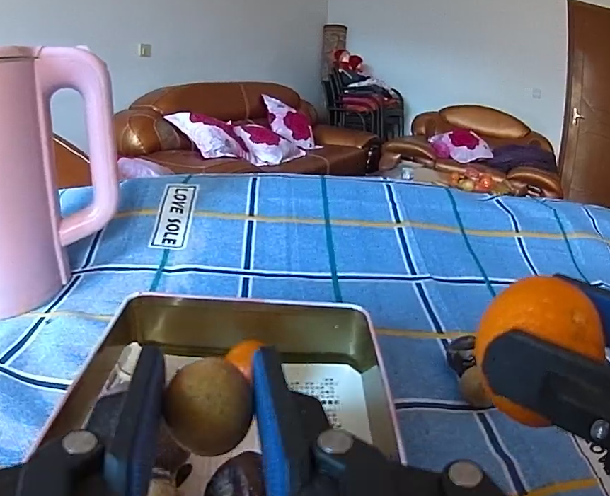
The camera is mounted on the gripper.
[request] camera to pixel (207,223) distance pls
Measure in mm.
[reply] That's 421 mm.
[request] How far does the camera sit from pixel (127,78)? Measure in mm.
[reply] 2421 mm, roughly.
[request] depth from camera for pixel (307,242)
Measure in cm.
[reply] Its depth is about 41.9 cm.
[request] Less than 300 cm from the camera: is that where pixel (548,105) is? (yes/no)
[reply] No.
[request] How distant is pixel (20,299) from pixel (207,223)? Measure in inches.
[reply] Somewhere around 7.7 in.
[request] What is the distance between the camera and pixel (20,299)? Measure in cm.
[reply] Maybe 28.6 cm.
